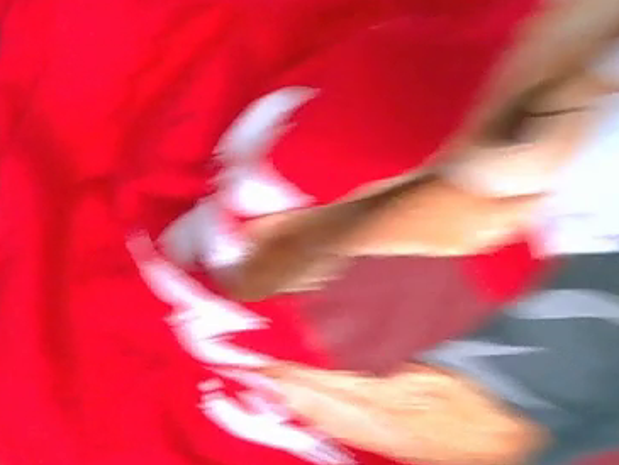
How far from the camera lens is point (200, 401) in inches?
9.46

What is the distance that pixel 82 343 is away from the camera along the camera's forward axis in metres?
0.245

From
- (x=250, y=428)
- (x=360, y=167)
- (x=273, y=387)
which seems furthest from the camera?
(x=250, y=428)

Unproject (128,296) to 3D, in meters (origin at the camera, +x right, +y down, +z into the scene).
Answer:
(-0.065, 0.023, 0.234)

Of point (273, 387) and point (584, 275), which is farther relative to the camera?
point (273, 387)

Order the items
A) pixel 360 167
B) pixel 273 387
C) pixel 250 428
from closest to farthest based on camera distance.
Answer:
pixel 360 167 < pixel 273 387 < pixel 250 428

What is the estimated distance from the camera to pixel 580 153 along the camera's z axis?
171 millimetres

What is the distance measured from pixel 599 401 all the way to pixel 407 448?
52 millimetres

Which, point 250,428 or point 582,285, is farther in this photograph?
point 250,428

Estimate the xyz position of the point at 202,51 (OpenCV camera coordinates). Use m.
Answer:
(-0.033, -0.056, 0.206)

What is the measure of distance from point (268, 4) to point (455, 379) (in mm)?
120

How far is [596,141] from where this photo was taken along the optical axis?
172 millimetres

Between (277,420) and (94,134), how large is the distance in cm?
11.7

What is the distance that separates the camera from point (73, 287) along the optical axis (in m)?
0.241

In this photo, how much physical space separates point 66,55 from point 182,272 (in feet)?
0.283

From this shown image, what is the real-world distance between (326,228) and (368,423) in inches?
2.46

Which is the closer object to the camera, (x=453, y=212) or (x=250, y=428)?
(x=453, y=212)

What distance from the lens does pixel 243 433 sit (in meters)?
0.240

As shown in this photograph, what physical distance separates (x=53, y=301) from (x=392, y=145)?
0.478 ft

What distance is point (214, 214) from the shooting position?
18.2 centimetres

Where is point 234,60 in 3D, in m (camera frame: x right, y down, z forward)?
(-0.023, -0.052, 0.204)

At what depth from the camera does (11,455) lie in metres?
0.263

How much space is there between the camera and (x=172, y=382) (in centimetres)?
24.2
